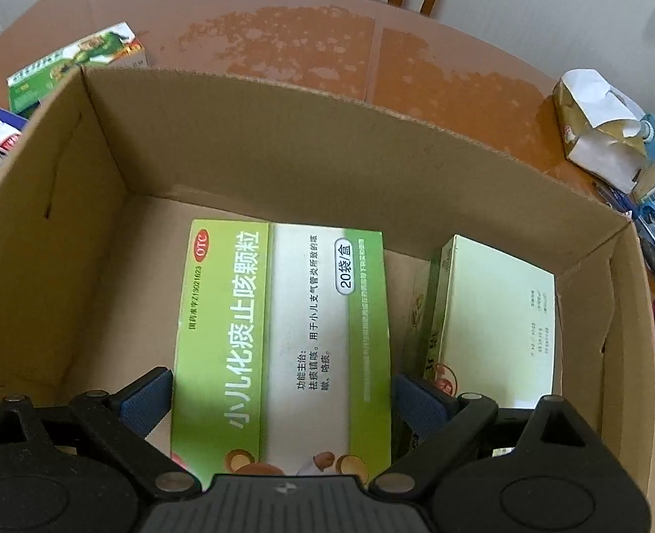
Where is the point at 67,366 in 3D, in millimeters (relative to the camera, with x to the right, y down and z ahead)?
(-140, 53, 162)

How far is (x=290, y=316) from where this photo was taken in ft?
0.458

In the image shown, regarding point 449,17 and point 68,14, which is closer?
point 68,14

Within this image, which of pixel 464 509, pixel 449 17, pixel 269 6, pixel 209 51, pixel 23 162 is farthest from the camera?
pixel 449 17

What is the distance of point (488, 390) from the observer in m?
0.151

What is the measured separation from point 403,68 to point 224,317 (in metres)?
0.302

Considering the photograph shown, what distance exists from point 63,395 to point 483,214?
0.240 metres

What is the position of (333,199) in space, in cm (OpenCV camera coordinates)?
(0.3, -3.4, 18.8)

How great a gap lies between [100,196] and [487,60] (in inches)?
16.68

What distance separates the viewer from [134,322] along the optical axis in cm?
18.2

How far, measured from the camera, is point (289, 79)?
0.930ft

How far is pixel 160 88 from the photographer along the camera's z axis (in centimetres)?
13.2

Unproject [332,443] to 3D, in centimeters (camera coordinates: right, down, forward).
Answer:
(0.3, 6.3, 12.3)

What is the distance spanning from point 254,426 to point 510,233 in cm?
15.4

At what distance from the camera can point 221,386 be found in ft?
0.403

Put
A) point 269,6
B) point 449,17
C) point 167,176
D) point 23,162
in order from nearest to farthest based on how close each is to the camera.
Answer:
point 23,162 → point 167,176 → point 269,6 → point 449,17

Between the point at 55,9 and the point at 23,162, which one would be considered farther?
the point at 55,9

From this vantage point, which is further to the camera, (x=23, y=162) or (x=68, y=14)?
(x=68, y=14)

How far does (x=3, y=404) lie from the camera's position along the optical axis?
0.205 feet

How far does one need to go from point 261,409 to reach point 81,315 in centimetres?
12.4

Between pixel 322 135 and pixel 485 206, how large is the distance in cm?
8.5

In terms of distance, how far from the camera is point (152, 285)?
0.629 feet

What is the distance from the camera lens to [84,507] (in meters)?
0.040
